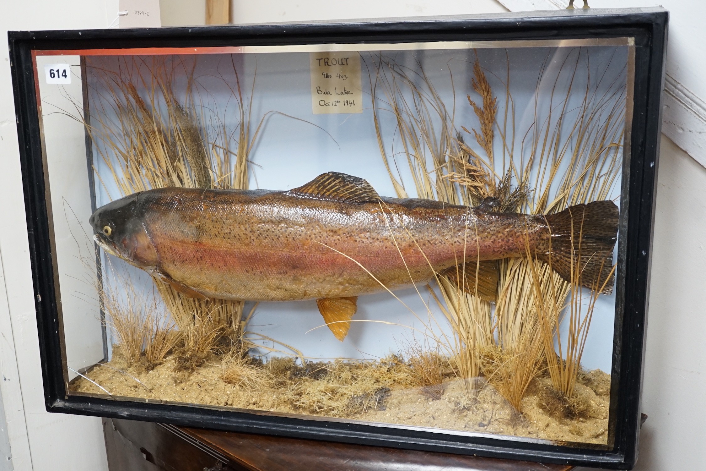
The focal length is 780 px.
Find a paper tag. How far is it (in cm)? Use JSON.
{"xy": [335, 83], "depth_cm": 94.1}
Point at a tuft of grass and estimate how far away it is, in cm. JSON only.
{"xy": [518, 187], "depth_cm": 93.6}
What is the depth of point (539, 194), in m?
0.933
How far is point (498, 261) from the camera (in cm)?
94.5
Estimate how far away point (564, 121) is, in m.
0.896
